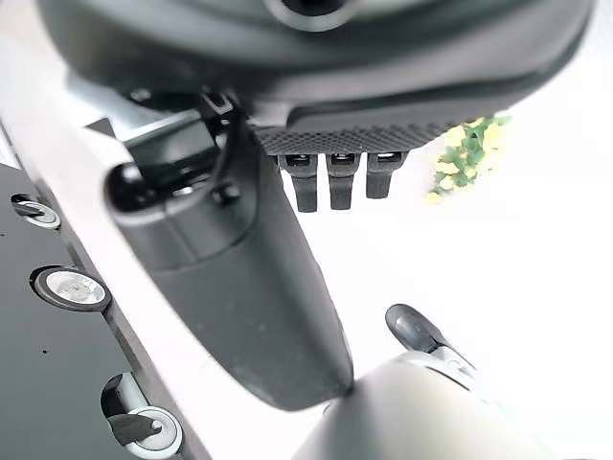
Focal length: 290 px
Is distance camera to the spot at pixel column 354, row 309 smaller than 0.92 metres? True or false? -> True
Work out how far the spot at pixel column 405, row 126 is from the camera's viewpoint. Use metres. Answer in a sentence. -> The z-distance from the camera to the spot at pixel column 405, row 126 is 0.075 metres.
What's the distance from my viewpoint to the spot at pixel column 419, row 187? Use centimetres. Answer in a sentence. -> From the lens, the spot at pixel column 419, row 187 is about 61.2 centimetres away.
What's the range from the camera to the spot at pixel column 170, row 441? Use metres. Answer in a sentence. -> From where the picture was taken, the spot at pixel column 170, row 441 is about 0.621 metres away.
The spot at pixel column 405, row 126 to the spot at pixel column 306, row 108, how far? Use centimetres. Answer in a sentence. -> The segment joining the spot at pixel column 405, row 126 and the spot at pixel column 306, row 108 has a length of 2.8 centimetres.
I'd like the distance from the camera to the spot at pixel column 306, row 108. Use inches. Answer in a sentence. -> The estimated depth of the spot at pixel column 306, row 108 from the camera is 2.5 inches.
